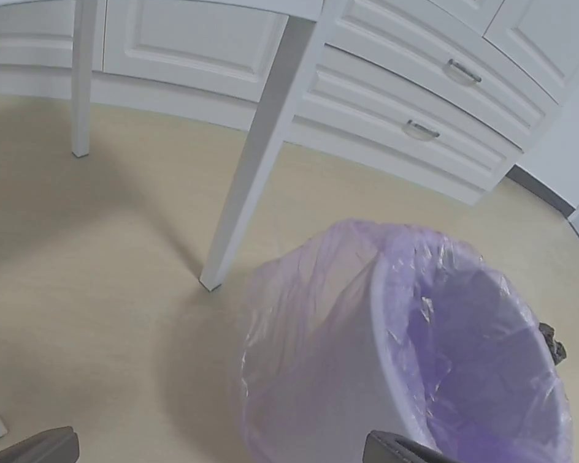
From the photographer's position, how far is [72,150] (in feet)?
1.680

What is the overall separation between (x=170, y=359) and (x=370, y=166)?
0.789 metres

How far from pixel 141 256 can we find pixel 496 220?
49.05 inches

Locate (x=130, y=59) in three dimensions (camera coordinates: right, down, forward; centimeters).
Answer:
(-32.5, -39.3, 60.5)

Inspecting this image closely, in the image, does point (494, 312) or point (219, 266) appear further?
point (219, 266)

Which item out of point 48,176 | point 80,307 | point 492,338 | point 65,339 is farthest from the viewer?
point 48,176

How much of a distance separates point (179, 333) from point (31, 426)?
209mm

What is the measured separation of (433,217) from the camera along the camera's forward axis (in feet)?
2.968

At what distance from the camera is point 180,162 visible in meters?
0.618

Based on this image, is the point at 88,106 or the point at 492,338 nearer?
the point at 492,338

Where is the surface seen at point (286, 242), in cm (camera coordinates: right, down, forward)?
(-0.4, 2.0, 57.3)

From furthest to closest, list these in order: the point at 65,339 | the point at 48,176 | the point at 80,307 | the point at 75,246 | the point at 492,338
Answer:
the point at 48,176 → the point at 75,246 → the point at 80,307 → the point at 65,339 → the point at 492,338

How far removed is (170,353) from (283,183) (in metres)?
0.455

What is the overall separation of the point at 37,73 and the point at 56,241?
497 millimetres

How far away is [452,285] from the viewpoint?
283 millimetres

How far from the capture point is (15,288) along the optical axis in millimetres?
306

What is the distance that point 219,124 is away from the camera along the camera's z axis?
78.6cm

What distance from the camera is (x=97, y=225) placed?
1.411ft

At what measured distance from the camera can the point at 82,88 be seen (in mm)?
432

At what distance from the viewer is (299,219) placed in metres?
0.633

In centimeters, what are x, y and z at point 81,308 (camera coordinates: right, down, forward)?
(-25.7, 9.1, 33.1)

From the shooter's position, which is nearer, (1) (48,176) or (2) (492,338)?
(2) (492,338)

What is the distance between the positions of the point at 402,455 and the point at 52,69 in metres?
0.869
